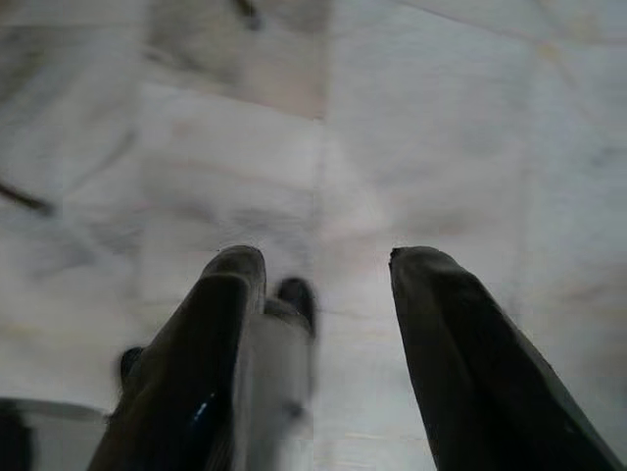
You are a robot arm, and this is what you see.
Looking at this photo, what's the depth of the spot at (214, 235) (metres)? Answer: 0.637 metres
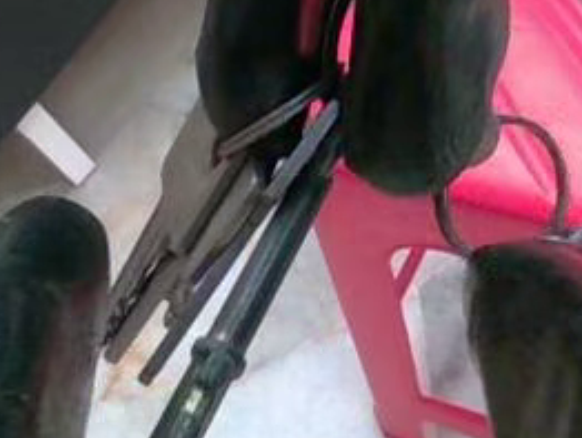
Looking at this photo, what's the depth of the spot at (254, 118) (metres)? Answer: 0.097 metres
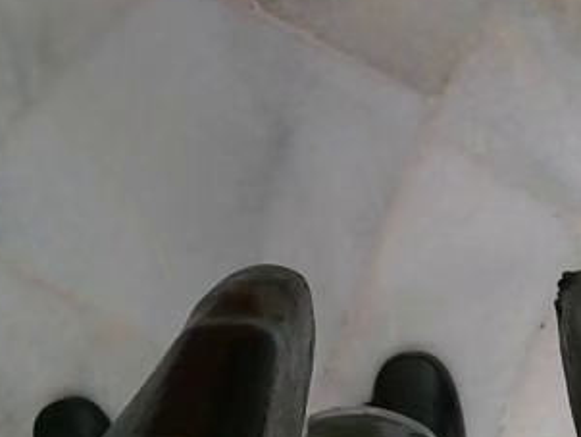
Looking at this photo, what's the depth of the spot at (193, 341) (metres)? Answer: 0.077 metres
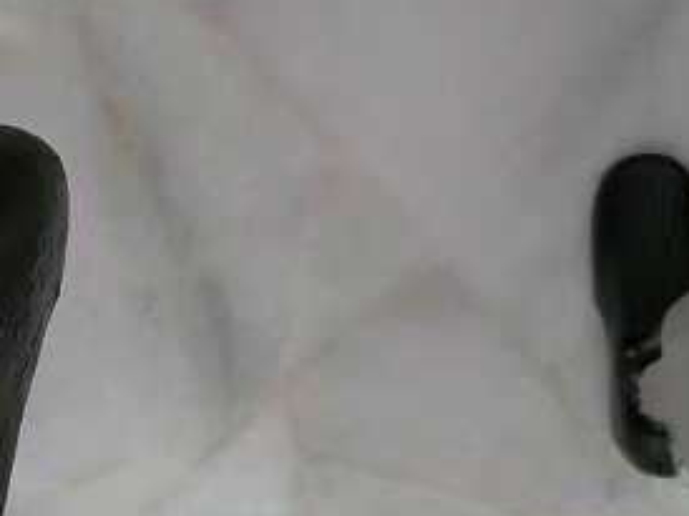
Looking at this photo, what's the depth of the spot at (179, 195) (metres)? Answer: 0.688 metres
